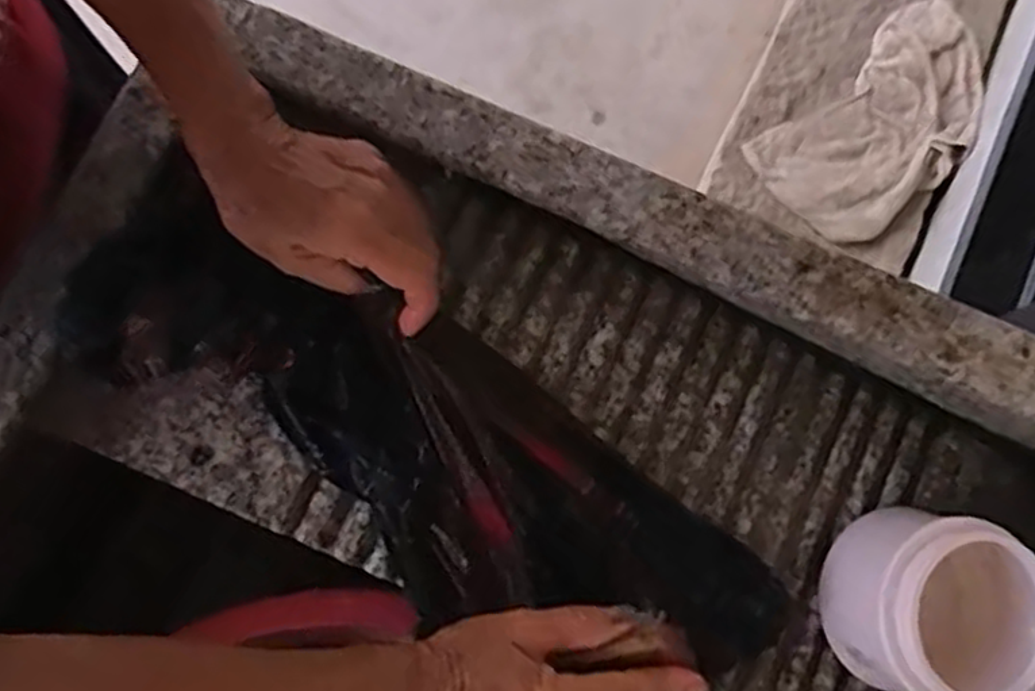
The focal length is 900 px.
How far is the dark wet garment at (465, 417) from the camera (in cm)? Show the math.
Edges: (124, 218), (719, 680)
Real span ≈ 38.9 cm
Span in pixels = √((719 - 124)² + (680 - 218)²) = 753 px
Depth = focal length × real span / span in pixels = 900 × 38.9 / 753 = 46.5 cm
